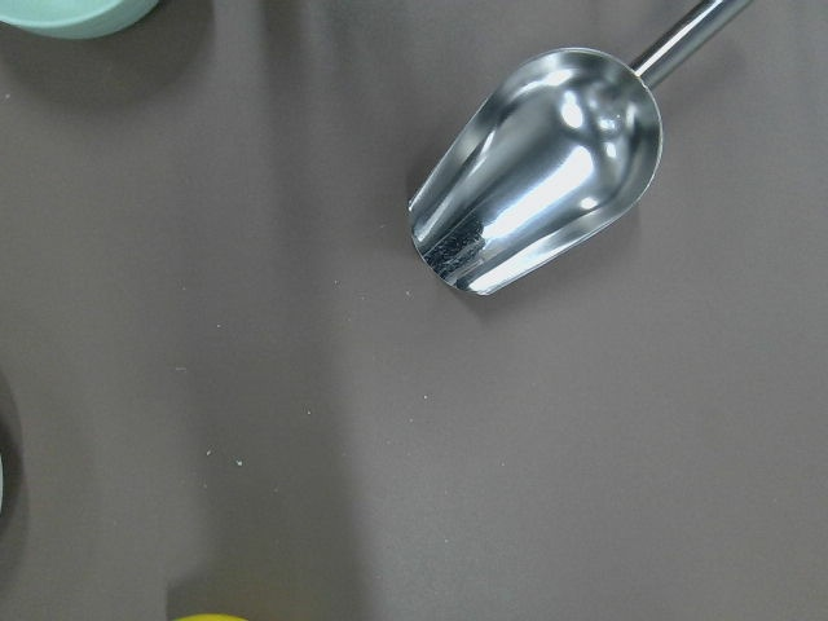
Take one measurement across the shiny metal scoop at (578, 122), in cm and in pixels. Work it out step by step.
Physical span ≈ 9.2 cm
Edge pixels: (521, 66), (645, 189)
Span in the image = √((645 − 521)² + (189 − 66)²) = 175 px
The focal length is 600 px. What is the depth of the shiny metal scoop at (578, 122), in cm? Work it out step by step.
Distance = focal length × physical span / span in the image = 600 × 9.2 / 175 = 31.5 cm
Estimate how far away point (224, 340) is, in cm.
35.7
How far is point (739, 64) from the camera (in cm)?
35.5
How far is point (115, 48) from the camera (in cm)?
35.8
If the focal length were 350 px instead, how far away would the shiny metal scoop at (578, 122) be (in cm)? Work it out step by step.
Distance = focal length × physical span / span in the image = 350 × 9.2 / 175 = 18.4 cm
